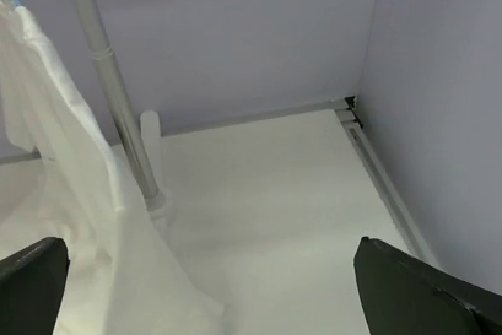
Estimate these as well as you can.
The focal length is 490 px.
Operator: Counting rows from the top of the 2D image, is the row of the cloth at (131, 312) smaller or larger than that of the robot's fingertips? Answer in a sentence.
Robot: The row number is larger for the cloth at (131, 312).
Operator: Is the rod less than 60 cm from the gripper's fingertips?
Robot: Yep.
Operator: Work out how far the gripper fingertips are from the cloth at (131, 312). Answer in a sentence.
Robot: I'd put it at 25.4 cm.
